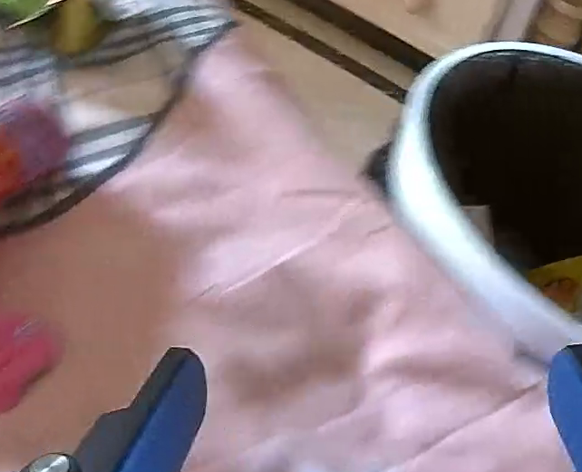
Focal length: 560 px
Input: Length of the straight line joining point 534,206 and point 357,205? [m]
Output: 0.177 meters
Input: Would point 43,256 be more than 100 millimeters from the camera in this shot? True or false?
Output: true
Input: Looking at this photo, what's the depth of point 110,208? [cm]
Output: 20.6 centimeters
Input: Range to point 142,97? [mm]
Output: 242 millimeters
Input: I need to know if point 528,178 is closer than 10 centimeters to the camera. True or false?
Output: false
